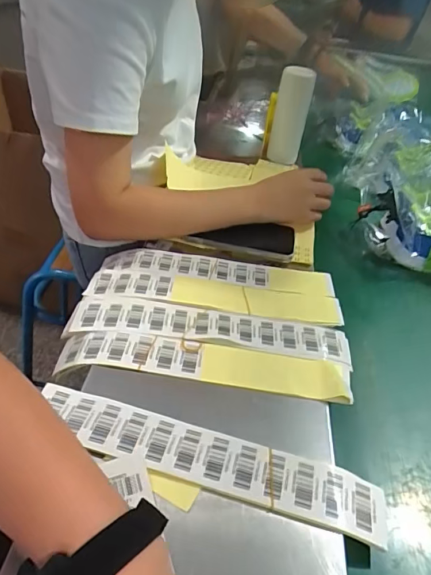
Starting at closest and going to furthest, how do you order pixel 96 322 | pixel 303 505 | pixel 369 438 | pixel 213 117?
1. pixel 303 505
2. pixel 369 438
3. pixel 96 322
4. pixel 213 117

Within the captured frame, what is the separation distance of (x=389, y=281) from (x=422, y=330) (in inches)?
4.19

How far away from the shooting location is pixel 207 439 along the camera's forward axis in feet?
1.245

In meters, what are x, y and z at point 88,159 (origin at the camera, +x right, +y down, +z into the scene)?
(-0.152, -0.153, 0.516)

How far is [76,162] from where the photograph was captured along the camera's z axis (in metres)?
0.527

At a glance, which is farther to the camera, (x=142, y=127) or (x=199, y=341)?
(x=142, y=127)

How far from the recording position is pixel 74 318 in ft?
1.613

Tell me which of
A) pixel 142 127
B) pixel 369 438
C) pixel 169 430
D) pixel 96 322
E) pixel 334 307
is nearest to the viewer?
pixel 169 430

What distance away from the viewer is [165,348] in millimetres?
453

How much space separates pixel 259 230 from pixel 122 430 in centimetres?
35.4

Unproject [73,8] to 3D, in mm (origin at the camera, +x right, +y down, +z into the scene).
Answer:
(-147, -289, 446)

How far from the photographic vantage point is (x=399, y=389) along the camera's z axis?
49.3 cm

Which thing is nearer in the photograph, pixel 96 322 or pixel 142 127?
pixel 96 322

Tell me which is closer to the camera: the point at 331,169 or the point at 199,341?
the point at 199,341

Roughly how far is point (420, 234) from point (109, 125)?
451mm

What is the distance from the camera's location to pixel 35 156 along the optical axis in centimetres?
105.5

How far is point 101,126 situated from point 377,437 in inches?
17.84

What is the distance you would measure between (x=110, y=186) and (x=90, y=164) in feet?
0.110

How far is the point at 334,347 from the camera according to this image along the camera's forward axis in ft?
1.621

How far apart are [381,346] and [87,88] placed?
0.464 meters

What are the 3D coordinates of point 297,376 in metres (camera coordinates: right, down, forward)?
(0.086, 0.093, 0.450)

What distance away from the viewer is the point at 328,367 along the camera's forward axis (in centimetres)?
46.0

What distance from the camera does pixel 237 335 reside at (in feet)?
1.575
